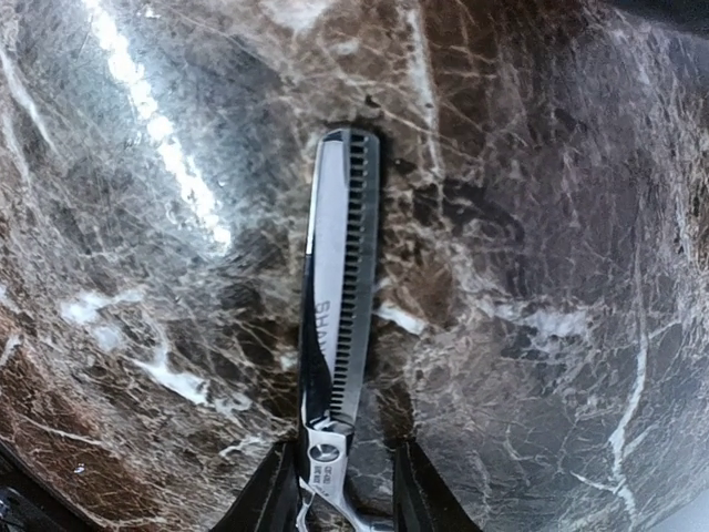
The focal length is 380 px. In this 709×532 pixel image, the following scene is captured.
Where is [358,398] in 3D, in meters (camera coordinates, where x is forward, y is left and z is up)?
(0.082, -0.003, -0.029)

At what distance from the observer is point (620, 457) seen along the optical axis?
10.5 cm

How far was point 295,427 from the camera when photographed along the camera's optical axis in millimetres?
88

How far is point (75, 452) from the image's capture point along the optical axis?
0.098 metres

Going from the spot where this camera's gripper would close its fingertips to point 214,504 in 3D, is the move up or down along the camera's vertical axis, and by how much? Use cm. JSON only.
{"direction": "down", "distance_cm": 2.8}

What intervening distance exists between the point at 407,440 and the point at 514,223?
0.058 meters

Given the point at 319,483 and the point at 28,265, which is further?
the point at 319,483

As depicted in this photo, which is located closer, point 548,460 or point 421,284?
point 421,284

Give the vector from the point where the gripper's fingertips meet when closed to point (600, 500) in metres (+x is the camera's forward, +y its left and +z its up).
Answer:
(0.025, -0.112, -0.050)

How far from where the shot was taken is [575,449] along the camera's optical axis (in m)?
0.099

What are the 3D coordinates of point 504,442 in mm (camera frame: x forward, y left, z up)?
(94, -46, -50)

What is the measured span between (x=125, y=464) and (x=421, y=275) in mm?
110

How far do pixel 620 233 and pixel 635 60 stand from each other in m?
0.038

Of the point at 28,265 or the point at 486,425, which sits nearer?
the point at 28,265

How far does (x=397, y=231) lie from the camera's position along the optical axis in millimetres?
68

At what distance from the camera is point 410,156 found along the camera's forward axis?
0.063m

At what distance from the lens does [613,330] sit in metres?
0.079

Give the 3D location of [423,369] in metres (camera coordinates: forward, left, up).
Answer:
(0.081, -0.018, -0.023)

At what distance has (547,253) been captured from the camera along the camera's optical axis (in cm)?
7.1

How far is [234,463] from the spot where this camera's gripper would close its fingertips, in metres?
0.032

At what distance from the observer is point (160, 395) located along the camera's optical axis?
84 millimetres

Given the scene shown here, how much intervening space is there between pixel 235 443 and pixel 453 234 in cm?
7.6

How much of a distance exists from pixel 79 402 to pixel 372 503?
3.72 inches

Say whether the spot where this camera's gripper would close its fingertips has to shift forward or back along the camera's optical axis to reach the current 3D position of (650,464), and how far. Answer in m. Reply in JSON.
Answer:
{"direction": "forward", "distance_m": 0.017}
